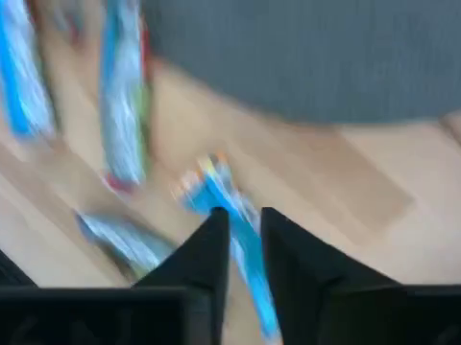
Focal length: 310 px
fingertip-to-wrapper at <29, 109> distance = 18.6 centimetres.
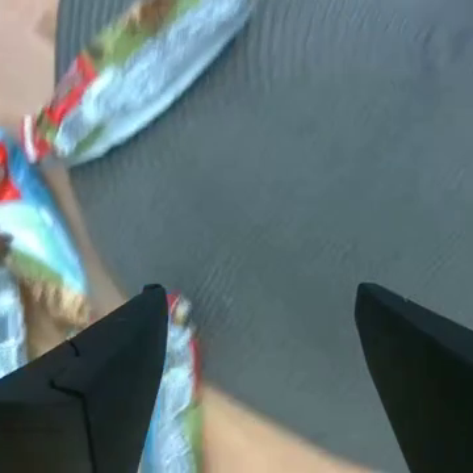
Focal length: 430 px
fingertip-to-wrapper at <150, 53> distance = 13.3 centimetres.
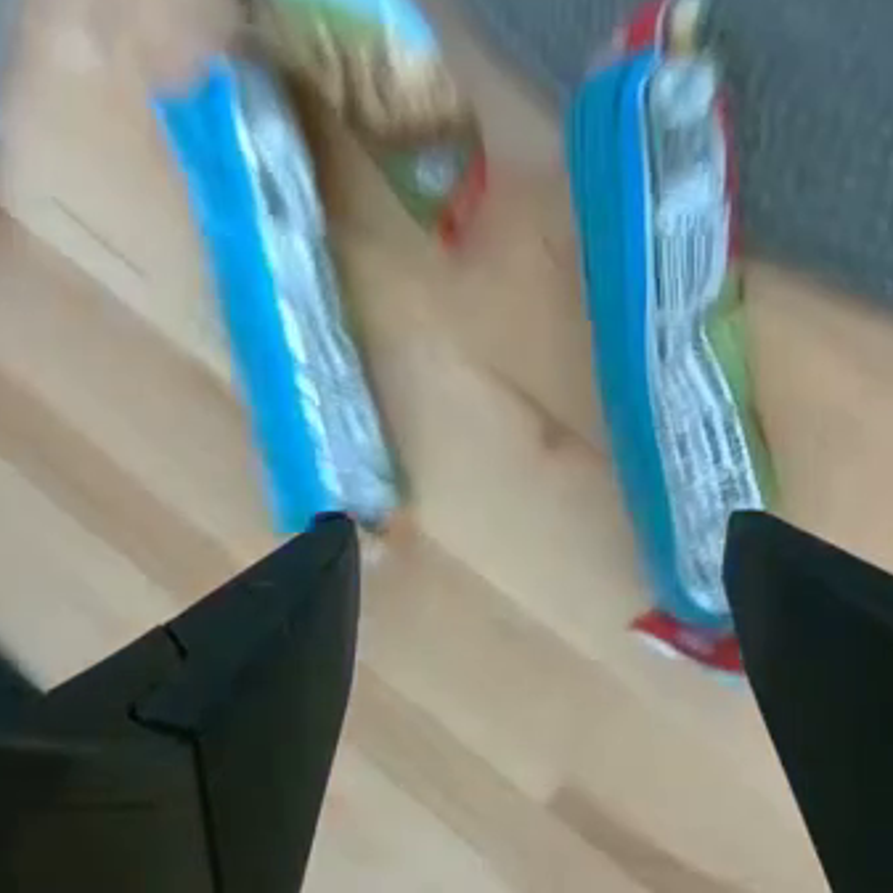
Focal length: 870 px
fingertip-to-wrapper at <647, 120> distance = 7.9 centimetres.
